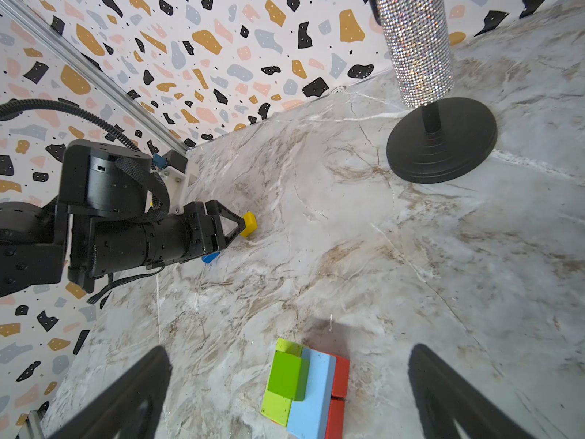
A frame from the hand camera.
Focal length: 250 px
What do the fingertips have to move, sideways, up/down and forward/back, to reach the lime green wooden block seen at (276, 404)? Report lengths in centimetres.
Answer: 0.9 centimeters left, 14.7 centimeters down, 6.2 centimeters forward
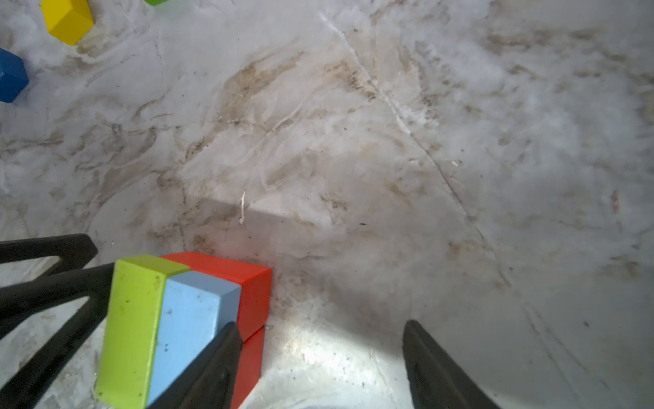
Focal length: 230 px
What do the fingertips have to move, sideways, up/down and forward/back, to reach the green block seen at (141, 273)? Report lengths in centimetres.
Answer: 7.8 centimeters left, 1.6 centimeters up, 1.6 centimeters forward
